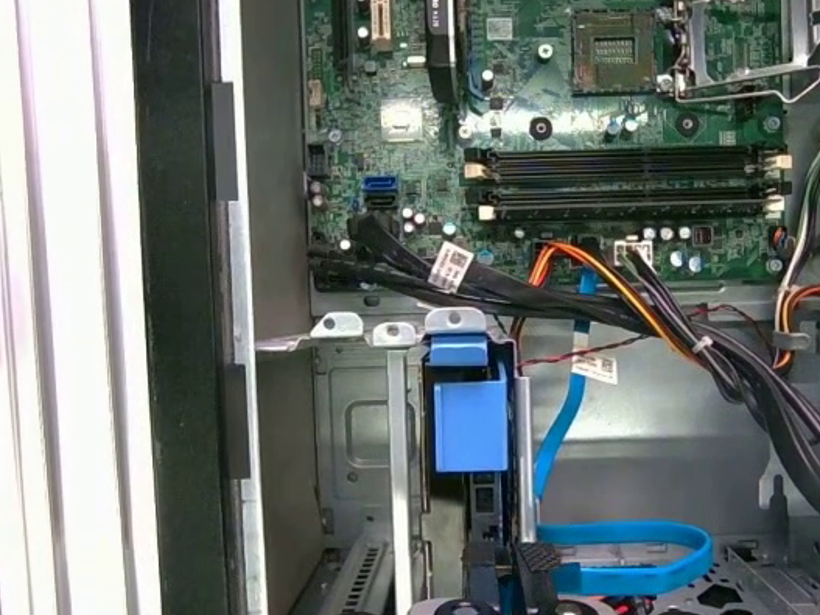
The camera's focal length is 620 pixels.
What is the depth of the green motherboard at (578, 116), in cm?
31.9
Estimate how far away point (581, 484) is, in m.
0.34
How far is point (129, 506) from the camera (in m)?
0.34
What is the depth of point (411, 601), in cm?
18.7
